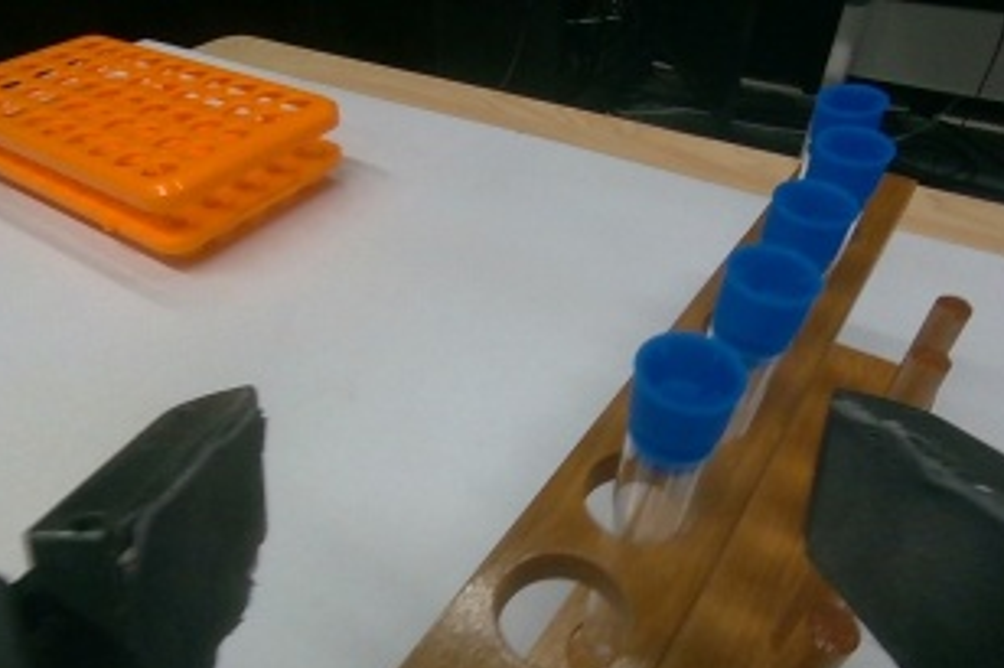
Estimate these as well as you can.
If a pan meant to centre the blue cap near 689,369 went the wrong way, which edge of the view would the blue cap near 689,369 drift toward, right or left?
right
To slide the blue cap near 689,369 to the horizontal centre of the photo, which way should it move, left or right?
left
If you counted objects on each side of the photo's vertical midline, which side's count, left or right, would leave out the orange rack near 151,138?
right
